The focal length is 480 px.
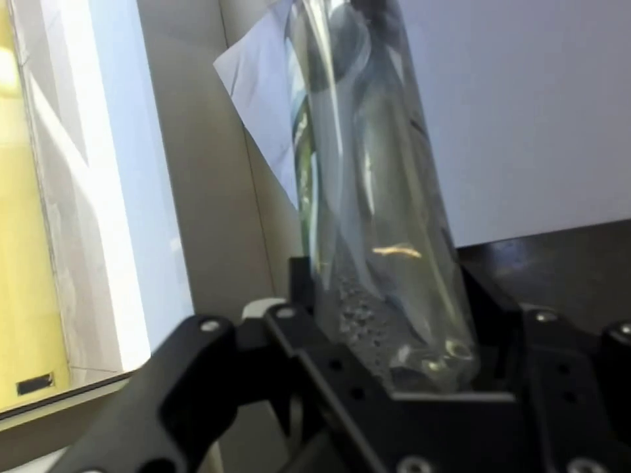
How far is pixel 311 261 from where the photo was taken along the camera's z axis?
159 mm

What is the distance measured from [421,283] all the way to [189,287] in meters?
0.32

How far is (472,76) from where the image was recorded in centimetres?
35.3

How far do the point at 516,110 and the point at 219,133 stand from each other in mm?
281

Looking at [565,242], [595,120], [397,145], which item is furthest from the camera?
[565,242]

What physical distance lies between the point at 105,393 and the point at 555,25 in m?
0.49

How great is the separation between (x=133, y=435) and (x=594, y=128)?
1.052 feet

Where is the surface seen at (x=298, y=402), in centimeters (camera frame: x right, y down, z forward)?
(-0.4, 3.5, 10.3)

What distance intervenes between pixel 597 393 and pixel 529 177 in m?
0.27

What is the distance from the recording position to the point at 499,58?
34.0 cm

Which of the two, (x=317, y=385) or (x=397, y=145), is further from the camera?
(x=397, y=145)

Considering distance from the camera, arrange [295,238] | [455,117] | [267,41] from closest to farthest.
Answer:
[455,117] → [267,41] → [295,238]

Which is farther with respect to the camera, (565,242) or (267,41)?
(267,41)

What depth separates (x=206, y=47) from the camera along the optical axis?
497 millimetres

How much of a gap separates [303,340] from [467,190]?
283mm

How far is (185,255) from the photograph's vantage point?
0.44 metres

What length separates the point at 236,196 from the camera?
0.49 m

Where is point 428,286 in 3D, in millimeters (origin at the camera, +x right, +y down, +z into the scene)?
(35, 16, 152)

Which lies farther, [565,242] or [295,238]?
[295,238]

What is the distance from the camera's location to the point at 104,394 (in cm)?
47.2

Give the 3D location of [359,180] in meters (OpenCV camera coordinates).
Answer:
(0.015, -0.019, 0.163)

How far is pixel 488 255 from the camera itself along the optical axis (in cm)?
36.5

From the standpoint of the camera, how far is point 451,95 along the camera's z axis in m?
0.36
